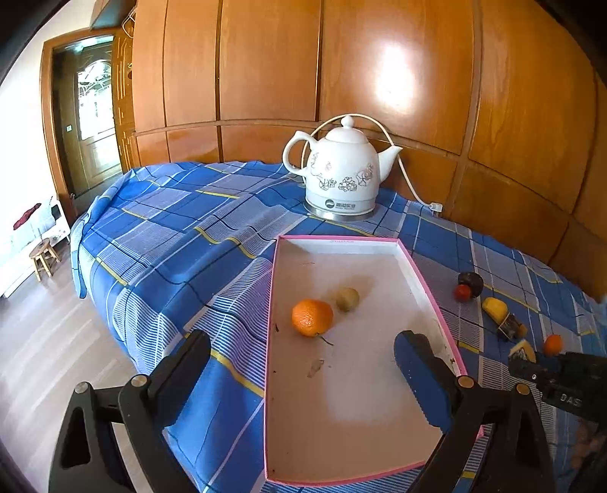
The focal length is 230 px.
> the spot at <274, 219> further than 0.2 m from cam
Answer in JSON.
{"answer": true}
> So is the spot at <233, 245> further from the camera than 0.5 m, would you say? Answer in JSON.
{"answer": false}
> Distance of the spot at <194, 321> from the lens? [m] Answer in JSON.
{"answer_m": 0.246}
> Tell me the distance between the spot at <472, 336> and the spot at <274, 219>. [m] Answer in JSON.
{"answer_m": 0.382}
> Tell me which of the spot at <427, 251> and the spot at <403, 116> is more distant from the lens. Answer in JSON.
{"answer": "spot at <403, 116>"}
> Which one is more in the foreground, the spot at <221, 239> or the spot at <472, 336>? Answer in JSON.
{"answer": "spot at <472, 336>"}
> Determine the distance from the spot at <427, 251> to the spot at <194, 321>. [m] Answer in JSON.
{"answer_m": 0.382}
